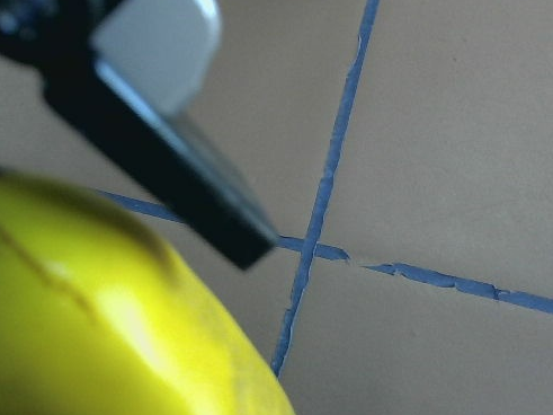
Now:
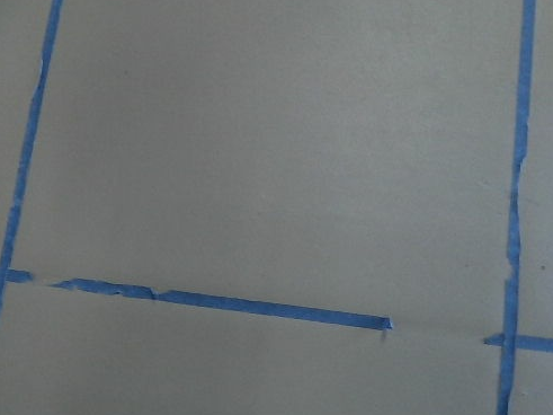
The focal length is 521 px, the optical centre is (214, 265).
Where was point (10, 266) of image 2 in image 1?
[318, 242]
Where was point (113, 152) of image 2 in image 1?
[443, 136]
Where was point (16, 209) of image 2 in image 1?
[328, 181]
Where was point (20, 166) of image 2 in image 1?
[335, 138]
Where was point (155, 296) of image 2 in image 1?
[499, 295]
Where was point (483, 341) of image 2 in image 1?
out of view
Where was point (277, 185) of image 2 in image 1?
out of view
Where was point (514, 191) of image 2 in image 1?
out of view
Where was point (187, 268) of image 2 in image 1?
[538, 269]
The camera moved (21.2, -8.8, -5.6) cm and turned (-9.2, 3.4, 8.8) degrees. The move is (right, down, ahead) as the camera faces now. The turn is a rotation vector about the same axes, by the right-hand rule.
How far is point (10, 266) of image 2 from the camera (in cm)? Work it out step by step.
Same point in image 1: (318, 242)
Lens distortion: small
Without the rotation = (318, 242) rotated by (9.2, -3.4, -8.8) degrees = (277, 144)
Parallax in x = 277 - 10 = 267 px
Pixels from centre = 277 - 214 = 63 px
Depth = (focal length × move right - pixels from centre × move ahead) / parallax = (521 × 21.2 - 63 × (-5.6)) / 267 = (11045.2 - (-352.8)) / 267 = 11398 / 267 = 42.7 cm
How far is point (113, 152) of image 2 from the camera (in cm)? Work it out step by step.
Same point in image 1: (443, 136)
Lens distortion: small
Without the rotation = (443, 136) rotated by (9.2, -3.4, -8.8) degrees = (390, 14)
Parallax in x = 390 - 113 = 277 px
Pixels from centre = 390 - 214 = 176 px
Depth = (focal length × move right - pixels from centre × move ahead) / parallax = (521 × 21.2 - 176 × (-5.6)) / 277 = (11045.2 - (-985.6)) / 277 = 12030.8 / 277 = 43.4 cm
